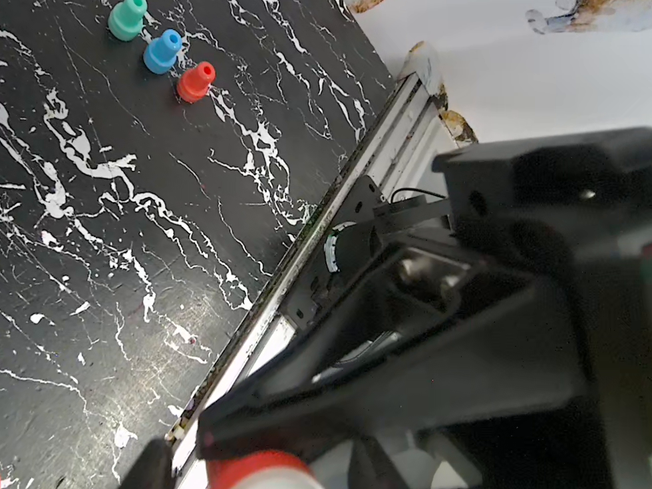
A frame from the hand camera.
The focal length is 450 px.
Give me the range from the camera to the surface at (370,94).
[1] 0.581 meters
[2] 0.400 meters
1
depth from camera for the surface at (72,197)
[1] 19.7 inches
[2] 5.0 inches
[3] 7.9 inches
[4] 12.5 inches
4
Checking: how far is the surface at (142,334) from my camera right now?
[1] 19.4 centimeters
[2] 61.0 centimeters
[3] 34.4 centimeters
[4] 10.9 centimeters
3
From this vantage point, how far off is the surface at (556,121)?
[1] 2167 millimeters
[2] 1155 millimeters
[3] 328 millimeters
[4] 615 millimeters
4
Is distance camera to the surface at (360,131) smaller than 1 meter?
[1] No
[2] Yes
2
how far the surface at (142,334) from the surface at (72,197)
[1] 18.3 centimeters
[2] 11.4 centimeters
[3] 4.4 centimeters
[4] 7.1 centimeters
2
